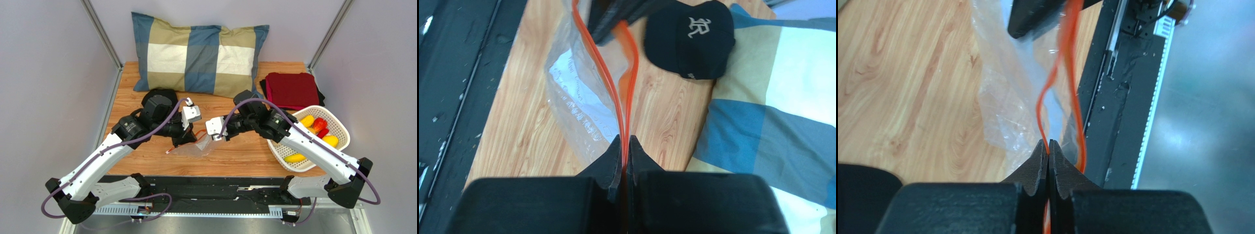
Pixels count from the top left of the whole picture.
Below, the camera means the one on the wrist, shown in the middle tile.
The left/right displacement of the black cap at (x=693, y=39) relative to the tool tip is 6 inches right.
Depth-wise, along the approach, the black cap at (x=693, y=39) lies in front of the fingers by 13 inches.
